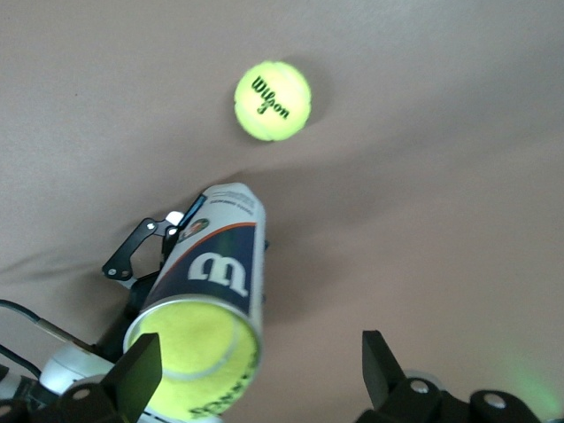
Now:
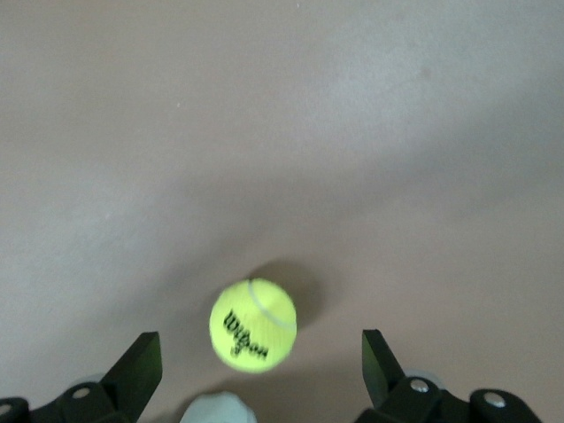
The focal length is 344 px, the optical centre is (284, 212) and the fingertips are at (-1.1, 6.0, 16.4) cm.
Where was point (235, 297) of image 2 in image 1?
[261, 68]
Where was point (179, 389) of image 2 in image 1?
[194, 178]
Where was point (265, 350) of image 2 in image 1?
[286, 113]
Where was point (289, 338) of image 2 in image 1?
[304, 110]
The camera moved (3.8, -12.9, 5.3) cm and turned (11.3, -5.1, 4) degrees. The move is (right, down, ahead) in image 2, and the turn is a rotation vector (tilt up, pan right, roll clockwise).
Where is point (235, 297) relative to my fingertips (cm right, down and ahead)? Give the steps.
Same point in image 1: (261, 68)
Lens distortion: small
With the camera's turn undone = (261, 68) rotated by (-11.3, 5.1, -4) degrees = (285, 144)
Disparity in y = 144 − 297 = -153 px
Pixels from centre = 144 − 212 = -68 px
Depth = (focal length × move down − pixels from centre × move ahead) / disparity = (344 × (-12.9) − (-68) × 5.3) / (-153) = (-4437.6 − (-360.4)) / (-153) = -4077.2 / (-153) = 26.6 cm
Right of the camera = (x − centre x) × depth / focal length = (235 − 284) × 26.6 / 344 = -3.8 cm
Down from the camera = (y − centre y) × depth / focal length = (297 − 212) × 26.6 / 344 = 6.6 cm
From the fingertips = (right, down, depth) − fingertips = (-3.8, 6.6, 26.6) − (-1.1, 6.0, 16.4) = (-2.7, 0.6, 10.2) cm
Between the fingers? no
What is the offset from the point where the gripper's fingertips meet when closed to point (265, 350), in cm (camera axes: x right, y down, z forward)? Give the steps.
Same point in image 1: (286, 113)
Lens distortion: small
With the camera's turn undone = (286, 113) rotated by (-11.3, 5.1, -4) degrees = (312, 182)
Disparity in y = 182 − 350 = -168 px
Pixels from centre = 182 − 212 = -30 px
Depth = (focal length × move down − pixels from centre × move ahead) / disparity = (344 × (-12.9) − (-30) × 5.3) / (-168) = (-4437.6 − (-159)) / (-168) = -4278.6 / (-168) = 25.5 cm
Right of the camera = (x − centre x) × depth / focal length = (265 − 284) × 25.5 / 344 = -1.4 cm
Down from the camera = (y − centre y) × depth / focal length = (350 − 212) × 25.5 / 344 = 10.2 cm
From the fingertips = (right, down, depth) − fingertips = (-1.4, 10.2, 25.5) − (-1.1, 6.0, 16.4) = (-0.3, 4.2, 9.1) cm
Between the fingers? no
